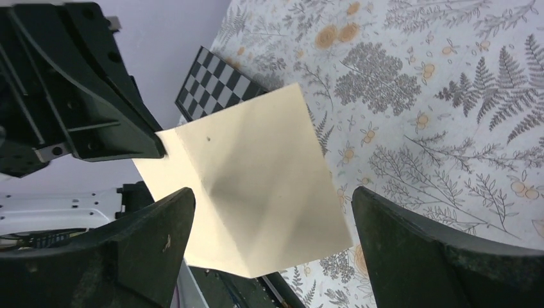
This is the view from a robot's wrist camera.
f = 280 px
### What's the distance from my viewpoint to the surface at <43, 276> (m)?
0.053 meters

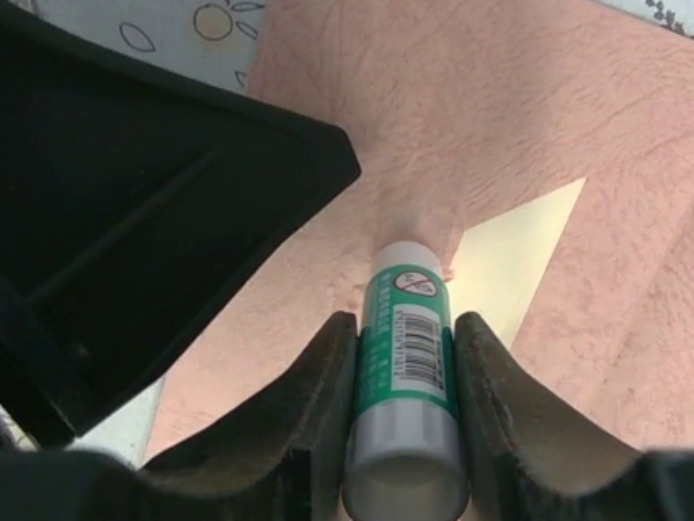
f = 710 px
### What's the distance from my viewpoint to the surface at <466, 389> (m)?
0.107 meters

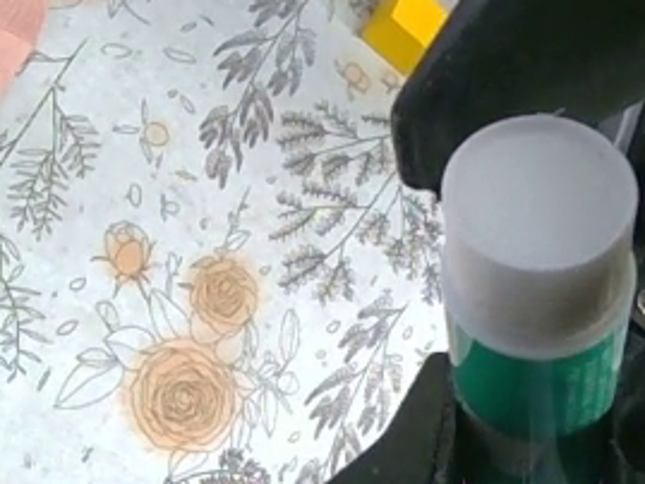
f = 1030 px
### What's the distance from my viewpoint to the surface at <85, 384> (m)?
0.374 meters

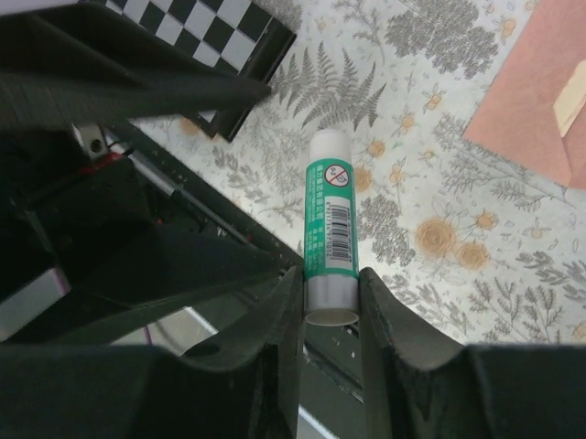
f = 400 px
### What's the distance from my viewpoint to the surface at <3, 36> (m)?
0.129 meters

